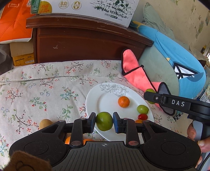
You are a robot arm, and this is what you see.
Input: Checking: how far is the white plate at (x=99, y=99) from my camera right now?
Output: 26.0 centimetres
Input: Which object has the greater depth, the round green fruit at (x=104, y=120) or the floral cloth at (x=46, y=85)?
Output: the floral cloth
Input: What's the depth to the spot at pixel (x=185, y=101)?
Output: 9.6 centimetres
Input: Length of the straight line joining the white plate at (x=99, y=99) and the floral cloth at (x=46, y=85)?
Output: 15.9 centimetres
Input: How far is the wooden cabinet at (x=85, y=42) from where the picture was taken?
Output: 28.2 centimetres
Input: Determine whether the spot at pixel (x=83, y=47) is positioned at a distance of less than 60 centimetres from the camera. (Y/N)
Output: Y
